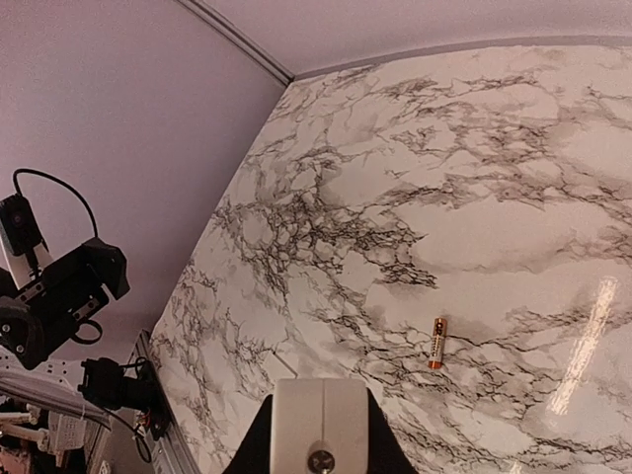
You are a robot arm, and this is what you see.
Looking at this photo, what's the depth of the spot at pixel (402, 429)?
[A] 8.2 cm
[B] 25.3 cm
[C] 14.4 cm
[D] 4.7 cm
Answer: B
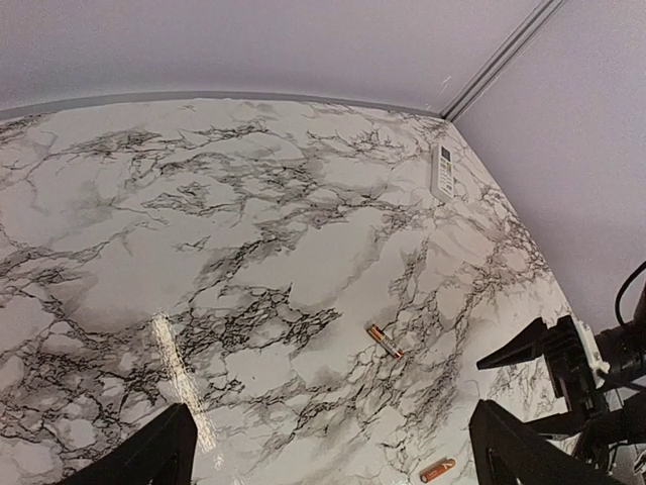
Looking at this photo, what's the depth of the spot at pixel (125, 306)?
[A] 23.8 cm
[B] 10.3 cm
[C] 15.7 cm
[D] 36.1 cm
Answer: A
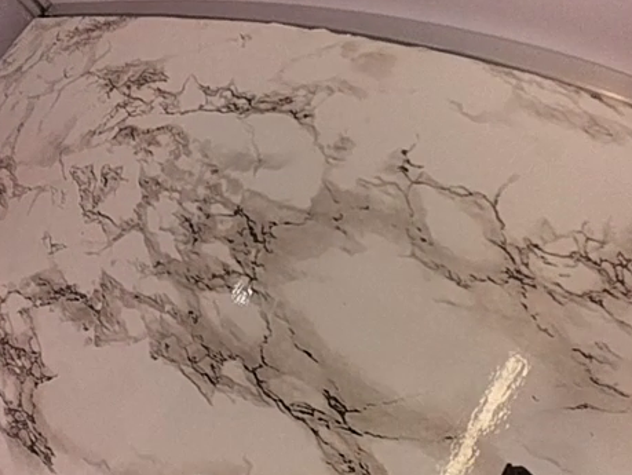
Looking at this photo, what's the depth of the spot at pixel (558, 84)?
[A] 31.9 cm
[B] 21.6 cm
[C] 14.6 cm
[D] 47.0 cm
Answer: B
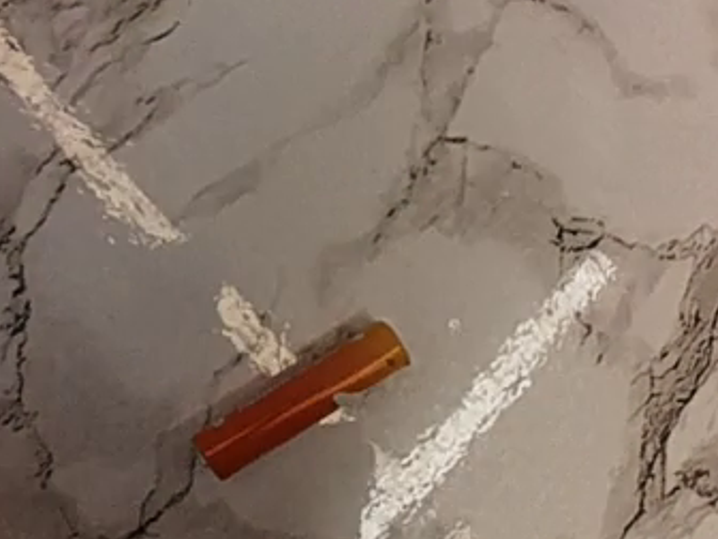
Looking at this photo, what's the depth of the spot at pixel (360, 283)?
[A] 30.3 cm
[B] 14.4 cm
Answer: B
